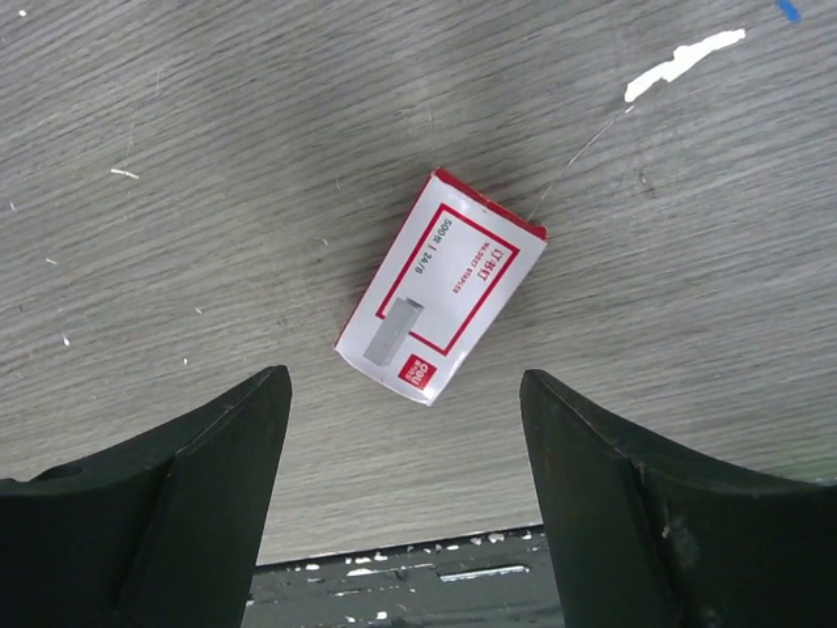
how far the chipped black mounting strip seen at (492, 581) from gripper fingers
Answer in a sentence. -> The distance from the fingertips to the chipped black mounting strip seen at (492, 581) is 12.6 centimeters.
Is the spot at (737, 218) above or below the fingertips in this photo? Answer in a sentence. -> In the photo, the spot at (737, 218) is above the fingertips.
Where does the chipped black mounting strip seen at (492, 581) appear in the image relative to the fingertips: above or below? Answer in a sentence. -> In the image, the chipped black mounting strip seen at (492, 581) is below the fingertips.
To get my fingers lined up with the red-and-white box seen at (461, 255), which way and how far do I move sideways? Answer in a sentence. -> The side-to-side move that centers the gripper on the red-and-white box is 1.7 centimeters right.
